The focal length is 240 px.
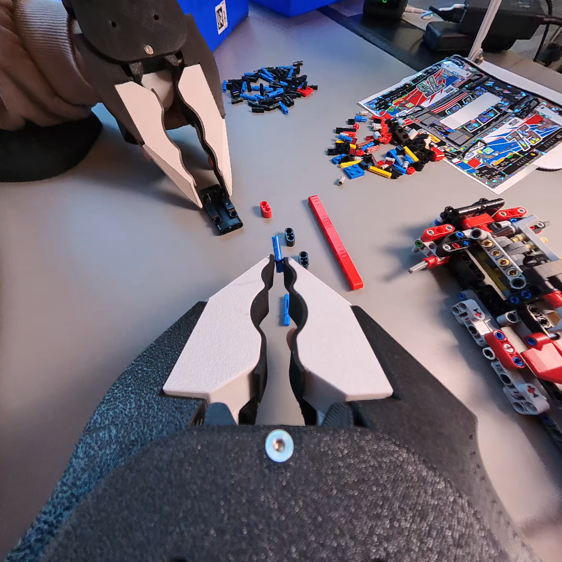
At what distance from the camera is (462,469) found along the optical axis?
5.0 cm

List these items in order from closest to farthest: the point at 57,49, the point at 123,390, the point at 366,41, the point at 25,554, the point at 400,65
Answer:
1. the point at 25,554
2. the point at 123,390
3. the point at 57,49
4. the point at 400,65
5. the point at 366,41

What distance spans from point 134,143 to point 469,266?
0.309 meters

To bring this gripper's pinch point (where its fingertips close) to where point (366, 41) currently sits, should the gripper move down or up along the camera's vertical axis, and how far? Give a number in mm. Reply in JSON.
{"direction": "up", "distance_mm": 399}

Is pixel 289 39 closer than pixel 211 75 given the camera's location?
No

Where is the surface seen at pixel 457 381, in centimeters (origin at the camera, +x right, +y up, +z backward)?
(11.6, -6.6, -15.4)

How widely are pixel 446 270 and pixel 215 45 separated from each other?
1.609 ft

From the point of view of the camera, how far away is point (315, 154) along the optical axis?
10.44 inches

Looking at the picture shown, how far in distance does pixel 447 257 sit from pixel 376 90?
28.9 cm

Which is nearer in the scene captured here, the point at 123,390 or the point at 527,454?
the point at 123,390

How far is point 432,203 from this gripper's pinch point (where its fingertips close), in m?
0.176

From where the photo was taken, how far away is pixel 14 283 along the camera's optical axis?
192mm

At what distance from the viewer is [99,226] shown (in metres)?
0.219

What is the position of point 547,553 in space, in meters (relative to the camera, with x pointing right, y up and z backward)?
(0.132, -0.135, -0.117)

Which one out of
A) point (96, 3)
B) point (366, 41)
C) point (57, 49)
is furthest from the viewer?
point (366, 41)

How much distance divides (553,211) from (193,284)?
33.7 centimetres

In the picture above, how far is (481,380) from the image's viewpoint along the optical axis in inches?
6.08

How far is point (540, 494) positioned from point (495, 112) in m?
0.371

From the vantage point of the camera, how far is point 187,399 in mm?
63

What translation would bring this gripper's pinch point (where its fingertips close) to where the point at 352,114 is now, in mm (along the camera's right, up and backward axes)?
(91, 198, -149)

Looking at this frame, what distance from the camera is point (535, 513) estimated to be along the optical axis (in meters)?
0.124

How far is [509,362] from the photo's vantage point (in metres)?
0.142

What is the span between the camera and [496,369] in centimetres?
15.2

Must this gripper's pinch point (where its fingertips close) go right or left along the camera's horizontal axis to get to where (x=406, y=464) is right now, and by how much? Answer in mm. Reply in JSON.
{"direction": "right", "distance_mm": 25}

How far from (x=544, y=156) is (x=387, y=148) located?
6.32 inches

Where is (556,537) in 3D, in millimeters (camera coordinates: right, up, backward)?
(140, -130, -120)

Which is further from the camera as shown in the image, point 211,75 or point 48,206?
point 48,206
